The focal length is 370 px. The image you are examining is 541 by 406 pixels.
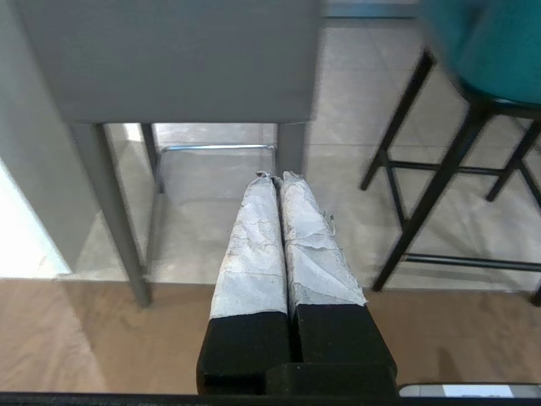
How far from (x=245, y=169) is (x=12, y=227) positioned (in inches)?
30.20

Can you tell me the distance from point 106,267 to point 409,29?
2085 millimetres

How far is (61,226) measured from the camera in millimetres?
896

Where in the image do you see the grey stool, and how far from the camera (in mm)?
(174, 62), 474 mm

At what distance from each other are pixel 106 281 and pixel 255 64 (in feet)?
2.426

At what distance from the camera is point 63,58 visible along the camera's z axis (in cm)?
45.9

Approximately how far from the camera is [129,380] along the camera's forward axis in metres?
0.785

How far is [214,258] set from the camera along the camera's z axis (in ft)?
3.357

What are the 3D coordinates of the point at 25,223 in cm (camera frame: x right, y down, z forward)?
(-57.0, 4.8, 80.4)

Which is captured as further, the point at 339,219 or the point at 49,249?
the point at 339,219

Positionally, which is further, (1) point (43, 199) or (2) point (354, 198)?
(2) point (354, 198)

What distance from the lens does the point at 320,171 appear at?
1.300 m

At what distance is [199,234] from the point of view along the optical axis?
107.9cm

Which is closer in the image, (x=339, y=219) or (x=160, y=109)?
(x=160, y=109)

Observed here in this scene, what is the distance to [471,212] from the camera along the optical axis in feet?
3.889

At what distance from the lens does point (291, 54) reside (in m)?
0.477

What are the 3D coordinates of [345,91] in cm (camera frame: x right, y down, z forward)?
(33.5, -50.4, 168.3)

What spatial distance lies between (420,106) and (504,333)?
1.012 m
